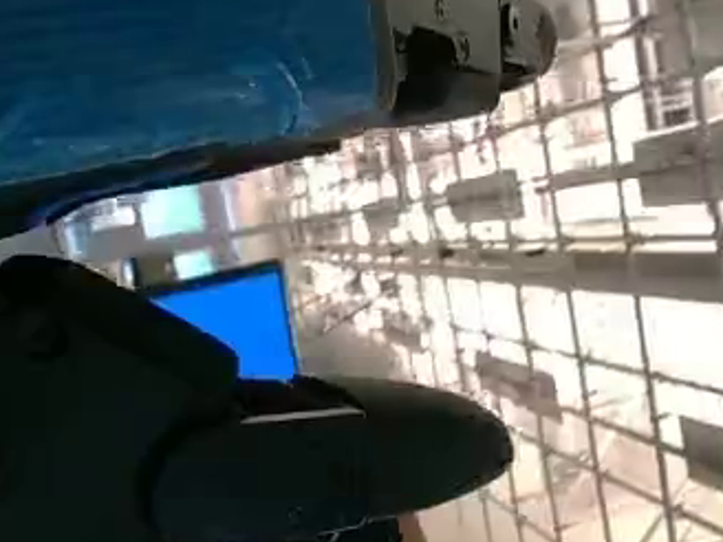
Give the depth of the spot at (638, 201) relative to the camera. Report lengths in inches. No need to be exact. 151
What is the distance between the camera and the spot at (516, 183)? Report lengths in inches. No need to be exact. 183
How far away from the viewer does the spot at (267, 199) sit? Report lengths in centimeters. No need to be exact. 607
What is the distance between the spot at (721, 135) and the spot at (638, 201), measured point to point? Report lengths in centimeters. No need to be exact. 63
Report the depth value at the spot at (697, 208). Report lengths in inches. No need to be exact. 137
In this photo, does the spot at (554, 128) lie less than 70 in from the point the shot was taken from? No
